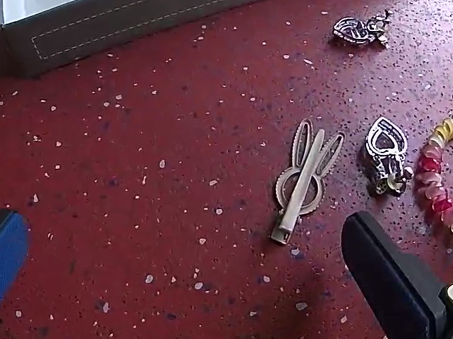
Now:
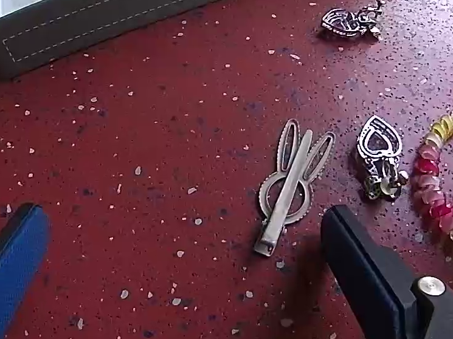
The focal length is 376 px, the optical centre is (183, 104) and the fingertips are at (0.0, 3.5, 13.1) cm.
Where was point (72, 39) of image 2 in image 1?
[97, 40]
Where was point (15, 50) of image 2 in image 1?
[42, 48]
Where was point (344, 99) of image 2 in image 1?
[354, 102]
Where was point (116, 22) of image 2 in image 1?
[139, 24]
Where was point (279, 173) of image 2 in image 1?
[294, 168]
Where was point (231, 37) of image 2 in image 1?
[249, 42]
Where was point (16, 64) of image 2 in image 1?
[42, 62]
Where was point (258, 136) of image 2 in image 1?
[274, 134]
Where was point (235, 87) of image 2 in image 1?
[252, 89]
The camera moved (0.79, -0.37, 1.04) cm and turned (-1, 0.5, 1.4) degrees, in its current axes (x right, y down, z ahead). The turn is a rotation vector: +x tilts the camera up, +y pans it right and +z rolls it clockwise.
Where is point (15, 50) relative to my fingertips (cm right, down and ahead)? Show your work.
Same point in image 1: (42, 48)
Lens distortion: too large to triangulate
Depth by eye: about 16.9 cm
Right of the camera: about -8.2 cm
Down from the camera: about -2.6 cm
Offset = (right, down, depth) - fingertips = (-8.2, -2.6, 16.9) - (0.0, 3.5, 13.1) = (-8.2, -6.1, 3.8) cm
Between the fingers? no
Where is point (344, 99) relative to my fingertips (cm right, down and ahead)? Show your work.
Same point in image 1: (354, 102)
Lens distortion: too large to triangulate
Depth by eye: about 15.3 cm
Right of the camera: about 7.0 cm
Down from the camera: about -0.2 cm
Offset = (right, down, depth) - fingertips = (7.0, -0.2, 15.3) - (0.0, 3.5, 13.1) = (7.0, -3.7, 2.2) cm
Between the fingers? no
